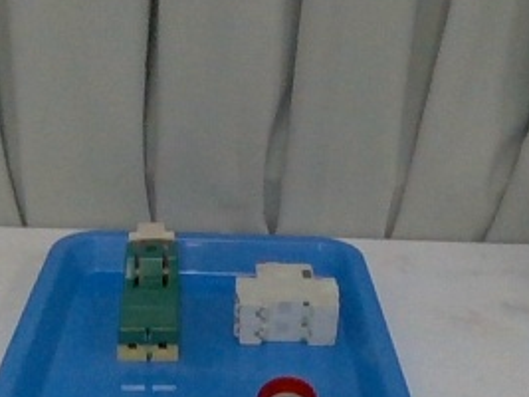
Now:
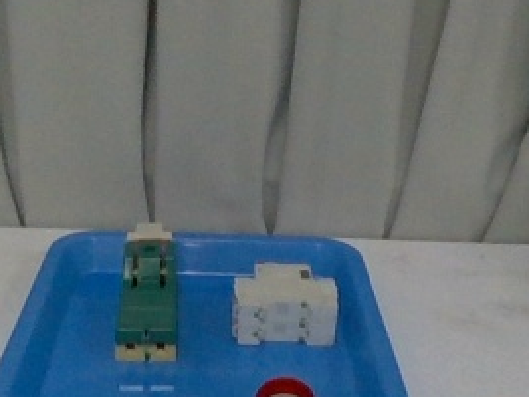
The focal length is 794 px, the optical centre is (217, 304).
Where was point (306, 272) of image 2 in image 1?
[307, 272]
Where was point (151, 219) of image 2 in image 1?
[153, 219]
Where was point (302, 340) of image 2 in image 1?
[303, 339]
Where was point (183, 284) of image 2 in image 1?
[185, 284]
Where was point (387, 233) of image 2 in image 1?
[388, 233]
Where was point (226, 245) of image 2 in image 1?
[228, 244]
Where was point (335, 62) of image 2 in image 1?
[337, 62]
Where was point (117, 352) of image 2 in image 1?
[119, 351]
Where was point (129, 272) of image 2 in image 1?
[131, 272]
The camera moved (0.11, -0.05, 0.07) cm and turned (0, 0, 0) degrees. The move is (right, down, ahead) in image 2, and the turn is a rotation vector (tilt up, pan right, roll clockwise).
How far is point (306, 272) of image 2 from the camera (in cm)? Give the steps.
Match in image 1: (307, 272)
Lens distortion: small
Without the rotation = (307, 272) rotated by (0, 0, 0) degrees = (307, 272)
Disparity in x = 307 - 306 = 1 px, too small to triangulate
Depth by eye: about 61.4 cm
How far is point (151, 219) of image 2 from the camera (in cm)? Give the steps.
Match in image 1: (153, 219)
Lens distortion: small
Without the rotation = (153, 219) rotated by (0, 0, 0) degrees = (153, 219)
Disparity in x = 153 - 151 = 2 px, too small to triangulate
Depth by eye: about 73.7 cm
